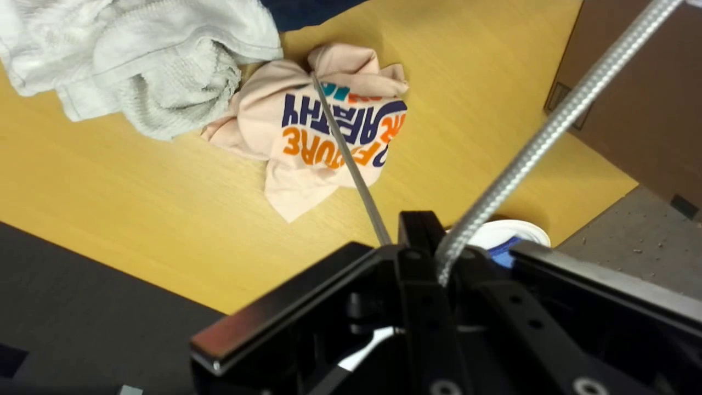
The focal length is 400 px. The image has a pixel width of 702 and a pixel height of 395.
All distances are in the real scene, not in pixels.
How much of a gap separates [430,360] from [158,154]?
0.531 m

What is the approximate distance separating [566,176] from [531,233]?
0.104 meters

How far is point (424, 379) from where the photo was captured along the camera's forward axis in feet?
0.234

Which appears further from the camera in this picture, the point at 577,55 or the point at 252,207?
the point at 252,207

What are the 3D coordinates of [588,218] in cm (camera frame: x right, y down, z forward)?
(40.9, 3.3, 69.0)

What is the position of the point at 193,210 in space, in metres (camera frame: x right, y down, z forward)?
(-0.227, 0.017, 0.581)

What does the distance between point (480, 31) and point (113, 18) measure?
41.0 cm

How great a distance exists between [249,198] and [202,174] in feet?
0.239

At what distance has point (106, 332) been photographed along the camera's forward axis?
1683 mm

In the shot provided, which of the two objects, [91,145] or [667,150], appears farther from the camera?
[91,145]

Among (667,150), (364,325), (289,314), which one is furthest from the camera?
(667,150)

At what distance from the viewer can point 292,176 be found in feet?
1.752

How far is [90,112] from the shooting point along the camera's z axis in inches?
18.53

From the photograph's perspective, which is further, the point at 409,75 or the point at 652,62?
the point at 409,75

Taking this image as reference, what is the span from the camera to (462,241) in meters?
0.129

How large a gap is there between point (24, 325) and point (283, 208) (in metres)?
1.647

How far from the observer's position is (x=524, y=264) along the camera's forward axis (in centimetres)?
12.3

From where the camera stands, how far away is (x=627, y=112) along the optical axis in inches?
16.25

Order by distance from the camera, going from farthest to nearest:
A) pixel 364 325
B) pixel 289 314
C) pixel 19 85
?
pixel 19 85 > pixel 364 325 > pixel 289 314

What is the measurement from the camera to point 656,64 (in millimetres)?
374

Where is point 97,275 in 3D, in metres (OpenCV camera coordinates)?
(-0.946, 0.287, 1.508)

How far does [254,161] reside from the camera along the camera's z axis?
0.550m

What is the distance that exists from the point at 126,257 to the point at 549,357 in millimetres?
656
